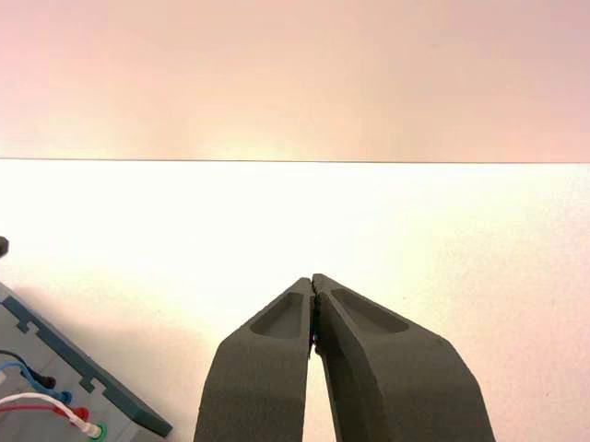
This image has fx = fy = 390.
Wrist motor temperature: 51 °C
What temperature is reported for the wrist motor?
51 °C

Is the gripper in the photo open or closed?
The gripper is closed, or very nearly so, with its fingertips together.

What distance separates the box at (3,391) from the camera, in m? A rough figure will do.
I'd estimate 0.32 m.

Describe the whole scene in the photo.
A dark gripper points over a mostly empty, brightly lit white surface, with a pale pinkish surface beyond it. At the lower left, part of a grey box is visible, with black, blue, red, white and green parts on it.

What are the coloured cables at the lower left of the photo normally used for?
They are normally used to carry electrical power or signals.

